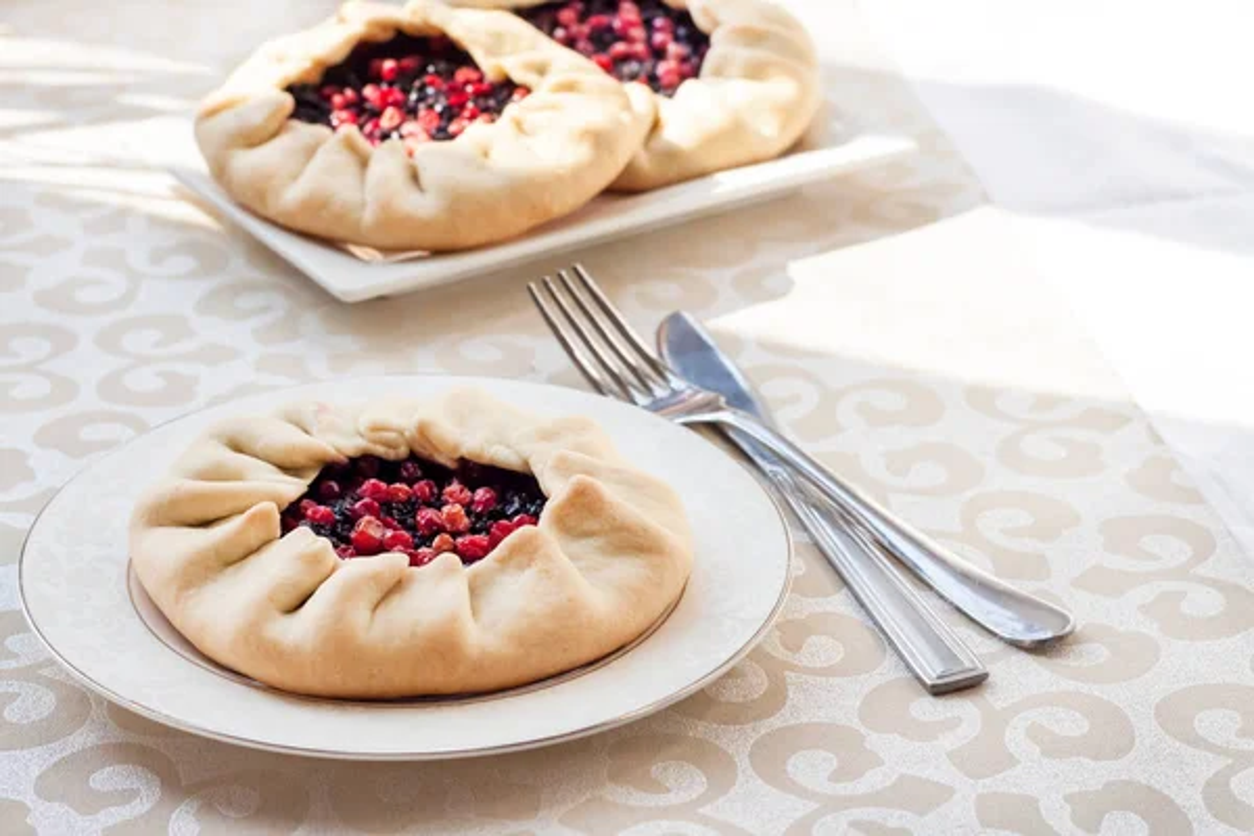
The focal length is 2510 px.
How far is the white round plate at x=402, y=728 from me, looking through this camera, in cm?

About 63.6 centimetres.

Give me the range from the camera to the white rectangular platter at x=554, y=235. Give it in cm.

Approximately 92.8 centimetres.

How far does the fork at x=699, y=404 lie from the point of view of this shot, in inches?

The camera is 32.2 inches from the fork at x=699, y=404.

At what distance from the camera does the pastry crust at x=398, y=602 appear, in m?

The camera is 0.659 metres from the pastry crust at x=398, y=602.

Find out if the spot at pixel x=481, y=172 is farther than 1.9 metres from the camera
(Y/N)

N

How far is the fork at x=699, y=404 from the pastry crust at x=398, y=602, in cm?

Just about 18.8 centimetres.

